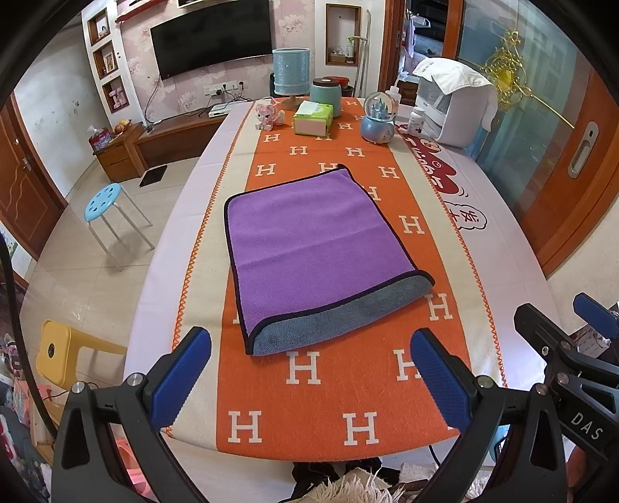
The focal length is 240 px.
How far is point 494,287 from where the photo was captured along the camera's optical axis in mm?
351

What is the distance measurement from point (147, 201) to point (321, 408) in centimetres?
205.6

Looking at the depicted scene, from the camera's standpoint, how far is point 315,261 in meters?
0.383

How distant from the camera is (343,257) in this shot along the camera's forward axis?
388 millimetres

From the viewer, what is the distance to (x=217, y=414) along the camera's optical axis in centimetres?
25.4

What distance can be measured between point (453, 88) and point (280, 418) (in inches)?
33.30

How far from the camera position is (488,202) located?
1.604 ft

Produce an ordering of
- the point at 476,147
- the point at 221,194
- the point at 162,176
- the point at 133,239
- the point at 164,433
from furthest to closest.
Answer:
the point at 162,176 → the point at 133,239 → the point at 476,147 → the point at 221,194 → the point at 164,433

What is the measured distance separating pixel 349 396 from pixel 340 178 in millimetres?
422

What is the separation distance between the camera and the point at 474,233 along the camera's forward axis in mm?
427

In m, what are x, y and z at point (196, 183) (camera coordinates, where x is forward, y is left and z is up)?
(0.522, 0.277, 0.196)

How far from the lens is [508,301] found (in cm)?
33.3

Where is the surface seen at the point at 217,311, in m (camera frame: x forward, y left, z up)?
(0.339, 0.137, -0.075)

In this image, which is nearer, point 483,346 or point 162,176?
point 483,346

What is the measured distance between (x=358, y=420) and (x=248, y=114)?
0.963 meters

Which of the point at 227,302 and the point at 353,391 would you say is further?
the point at 227,302

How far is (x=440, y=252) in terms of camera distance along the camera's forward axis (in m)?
0.396

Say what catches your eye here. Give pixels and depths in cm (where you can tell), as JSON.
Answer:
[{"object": "white appliance", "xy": [456, 100], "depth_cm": 48.0}, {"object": "pink toy", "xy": [267, 114], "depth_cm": 62.4}, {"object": "teal jar", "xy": [325, 94], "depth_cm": 62.7}, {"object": "blue lamp", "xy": [291, 73], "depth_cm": 63.6}, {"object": "yellow stool", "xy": [58, 354]}, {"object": "green tissue box", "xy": [313, 118], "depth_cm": 58.5}]
